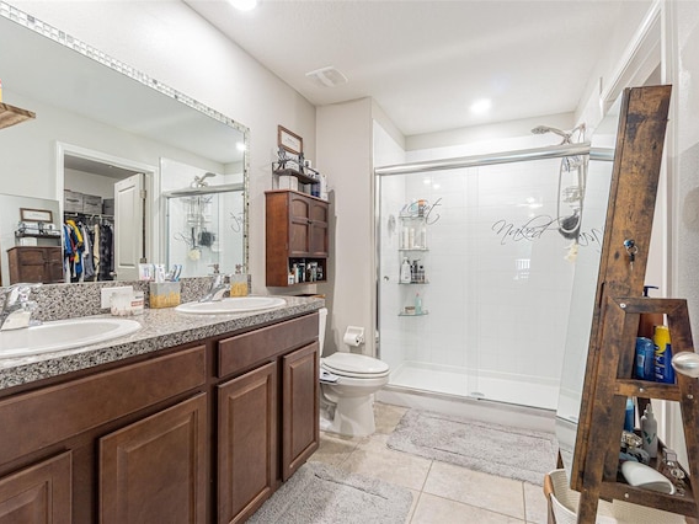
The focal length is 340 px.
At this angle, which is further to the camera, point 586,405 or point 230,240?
point 230,240

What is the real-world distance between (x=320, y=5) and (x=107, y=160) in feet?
4.37

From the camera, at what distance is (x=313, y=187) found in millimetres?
2746

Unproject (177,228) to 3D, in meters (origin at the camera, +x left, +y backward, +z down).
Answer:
(0.89, -1.80, -0.17)

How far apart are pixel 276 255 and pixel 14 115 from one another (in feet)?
4.67

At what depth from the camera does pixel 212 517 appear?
1.23 m

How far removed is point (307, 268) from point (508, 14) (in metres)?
2.02

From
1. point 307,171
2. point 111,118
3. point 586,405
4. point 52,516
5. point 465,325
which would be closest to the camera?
point 52,516

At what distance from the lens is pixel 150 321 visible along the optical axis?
1.27 meters

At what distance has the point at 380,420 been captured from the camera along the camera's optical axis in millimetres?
2503

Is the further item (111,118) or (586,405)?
(111,118)

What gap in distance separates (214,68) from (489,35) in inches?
64.8

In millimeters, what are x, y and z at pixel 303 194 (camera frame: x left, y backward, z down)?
(331, -2483, -481)

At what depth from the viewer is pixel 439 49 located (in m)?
2.22

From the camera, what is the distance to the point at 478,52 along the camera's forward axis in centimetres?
224

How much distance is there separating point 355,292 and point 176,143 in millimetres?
1665

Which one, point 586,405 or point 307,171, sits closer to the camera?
point 586,405

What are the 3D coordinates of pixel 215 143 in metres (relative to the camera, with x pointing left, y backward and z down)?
(0.78, -2.02, -0.69)

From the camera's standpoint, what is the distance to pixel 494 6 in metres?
1.85

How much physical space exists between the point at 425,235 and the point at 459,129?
118 cm

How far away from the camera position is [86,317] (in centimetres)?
135

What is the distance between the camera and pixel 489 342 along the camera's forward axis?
123 inches

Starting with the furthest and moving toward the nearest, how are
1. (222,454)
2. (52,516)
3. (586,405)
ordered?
(222,454) → (586,405) → (52,516)
